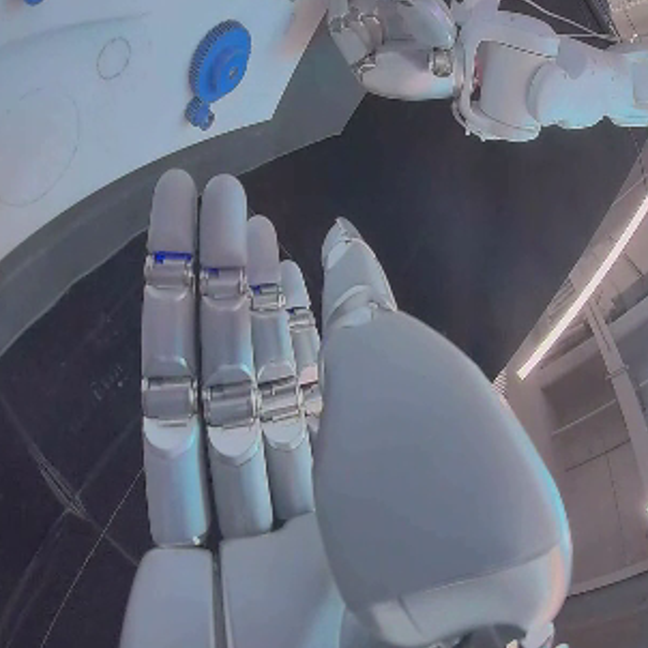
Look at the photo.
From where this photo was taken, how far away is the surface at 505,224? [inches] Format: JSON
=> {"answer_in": 37.8}
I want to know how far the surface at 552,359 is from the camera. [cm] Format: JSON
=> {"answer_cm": 229.8}
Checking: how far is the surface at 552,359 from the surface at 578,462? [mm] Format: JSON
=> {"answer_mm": 940}
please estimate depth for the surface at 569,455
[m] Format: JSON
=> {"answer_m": 1.755}
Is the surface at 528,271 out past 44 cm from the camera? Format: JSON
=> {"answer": true}
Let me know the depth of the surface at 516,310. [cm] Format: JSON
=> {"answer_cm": 111.9}
